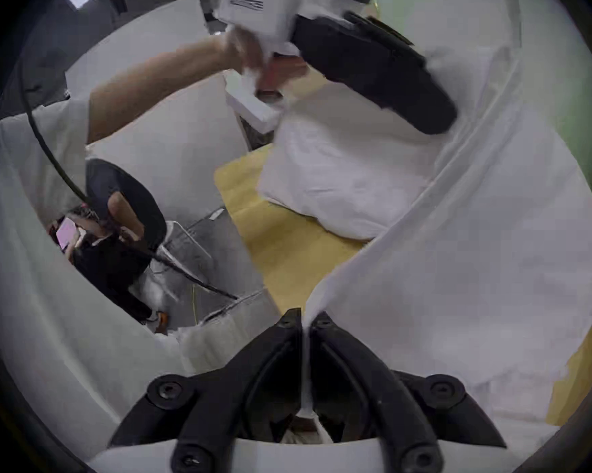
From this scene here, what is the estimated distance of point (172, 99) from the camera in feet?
3.117

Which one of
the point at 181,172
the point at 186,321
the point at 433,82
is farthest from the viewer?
the point at 181,172

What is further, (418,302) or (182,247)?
(182,247)

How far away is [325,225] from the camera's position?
213mm

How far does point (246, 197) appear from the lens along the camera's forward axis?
1.029ft

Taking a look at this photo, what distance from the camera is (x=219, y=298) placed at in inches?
44.40

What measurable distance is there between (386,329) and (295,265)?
4.16 inches

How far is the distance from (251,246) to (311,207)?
0.085 meters

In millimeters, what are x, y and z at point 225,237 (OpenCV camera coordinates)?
(-545, 12, 1430)

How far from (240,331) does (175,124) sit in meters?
1.488

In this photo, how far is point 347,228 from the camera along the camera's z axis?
0.194m

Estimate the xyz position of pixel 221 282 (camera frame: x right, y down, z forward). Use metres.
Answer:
(-0.494, 0.304, 1.191)

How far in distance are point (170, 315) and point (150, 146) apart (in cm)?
123.3

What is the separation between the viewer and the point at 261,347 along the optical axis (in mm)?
73

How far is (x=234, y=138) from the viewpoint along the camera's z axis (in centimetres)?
136.3

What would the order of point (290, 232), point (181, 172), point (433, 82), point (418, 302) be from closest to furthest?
point (433, 82)
point (418, 302)
point (290, 232)
point (181, 172)

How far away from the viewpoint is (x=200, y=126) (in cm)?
117.3

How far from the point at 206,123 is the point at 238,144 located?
31.9cm

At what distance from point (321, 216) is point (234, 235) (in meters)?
1.311

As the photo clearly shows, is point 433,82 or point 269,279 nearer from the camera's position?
point 433,82

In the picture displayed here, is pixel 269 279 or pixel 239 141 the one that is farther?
pixel 239 141

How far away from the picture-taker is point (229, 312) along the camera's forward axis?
0.945 ft

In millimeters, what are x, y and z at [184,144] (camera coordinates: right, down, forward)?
(-854, -687, 1196)
